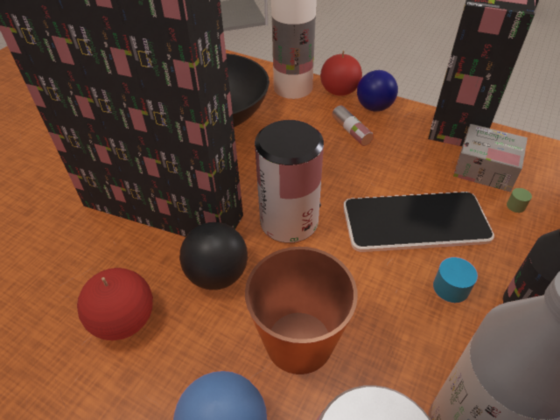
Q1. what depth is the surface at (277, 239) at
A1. roughly 20.0 inches

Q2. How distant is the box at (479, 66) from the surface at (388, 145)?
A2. roughly 5.7 inches

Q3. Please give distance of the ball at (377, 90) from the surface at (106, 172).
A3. roughly 14.4 inches

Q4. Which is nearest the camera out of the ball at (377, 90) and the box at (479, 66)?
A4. the box

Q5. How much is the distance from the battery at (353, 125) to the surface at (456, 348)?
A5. roughly 12.4 inches

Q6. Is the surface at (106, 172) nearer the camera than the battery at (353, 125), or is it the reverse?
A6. the surface at (106, 172)

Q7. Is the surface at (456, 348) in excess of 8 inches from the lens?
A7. yes

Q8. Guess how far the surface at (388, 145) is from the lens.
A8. roughly 24.5 inches

